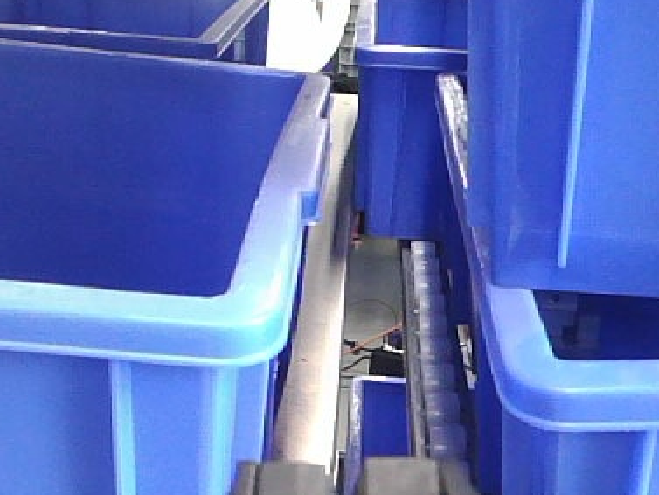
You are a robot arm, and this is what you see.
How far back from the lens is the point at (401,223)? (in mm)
758 millimeters
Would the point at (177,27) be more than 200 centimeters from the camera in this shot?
nope
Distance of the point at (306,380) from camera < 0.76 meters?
yep
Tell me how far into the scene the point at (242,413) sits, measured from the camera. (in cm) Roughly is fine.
28 centimeters
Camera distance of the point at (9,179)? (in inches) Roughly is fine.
22 inches
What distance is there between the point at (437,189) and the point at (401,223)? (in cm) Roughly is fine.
4 centimeters
